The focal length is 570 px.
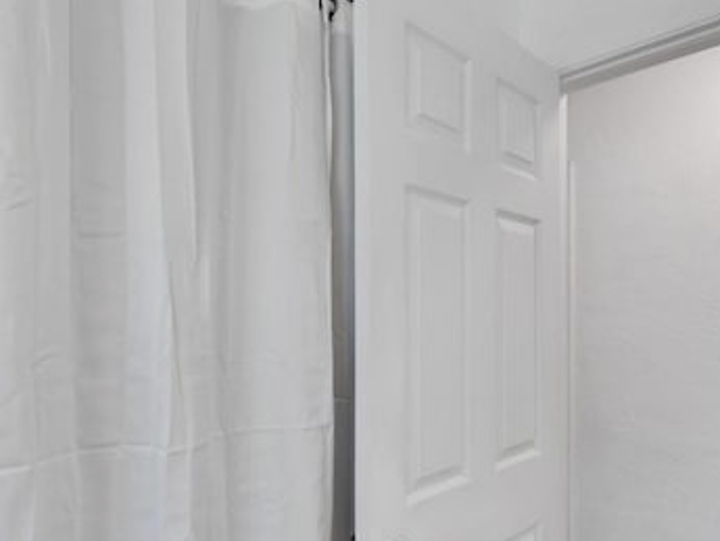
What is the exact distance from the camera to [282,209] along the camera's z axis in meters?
1.06

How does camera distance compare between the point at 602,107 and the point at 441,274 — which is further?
the point at 602,107

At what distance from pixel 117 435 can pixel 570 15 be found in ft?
5.04

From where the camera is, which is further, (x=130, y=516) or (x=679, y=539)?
(x=679, y=539)

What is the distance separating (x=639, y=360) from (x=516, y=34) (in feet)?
5.13

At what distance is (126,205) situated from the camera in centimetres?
88

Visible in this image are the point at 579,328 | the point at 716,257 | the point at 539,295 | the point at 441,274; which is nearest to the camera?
the point at 441,274

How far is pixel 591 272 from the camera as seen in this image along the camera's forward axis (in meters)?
2.71

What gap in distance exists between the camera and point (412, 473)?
1.06m

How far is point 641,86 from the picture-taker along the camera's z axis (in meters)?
2.60

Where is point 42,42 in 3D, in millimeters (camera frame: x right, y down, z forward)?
(-421, -299, 783)

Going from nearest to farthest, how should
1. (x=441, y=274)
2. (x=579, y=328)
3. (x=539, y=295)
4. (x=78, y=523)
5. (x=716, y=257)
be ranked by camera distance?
(x=78, y=523) < (x=441, y=274) < (x=539, y=295) < (x=716, y=257) < (x=579, y=328)

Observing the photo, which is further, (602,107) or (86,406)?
(602,107)

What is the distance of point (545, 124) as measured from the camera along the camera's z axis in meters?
1.51

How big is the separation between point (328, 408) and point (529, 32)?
127cm

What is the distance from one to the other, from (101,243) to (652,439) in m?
2.43

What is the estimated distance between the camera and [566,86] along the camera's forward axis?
5.35 feet

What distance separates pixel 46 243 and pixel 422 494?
2.54 ft

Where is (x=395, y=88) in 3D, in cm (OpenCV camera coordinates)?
(6, -33, 106)

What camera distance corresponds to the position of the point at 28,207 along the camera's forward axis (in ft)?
2.45

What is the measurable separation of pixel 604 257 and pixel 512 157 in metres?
1.52

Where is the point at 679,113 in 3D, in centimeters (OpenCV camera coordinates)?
(137, -66, 247)

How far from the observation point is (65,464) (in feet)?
2.53
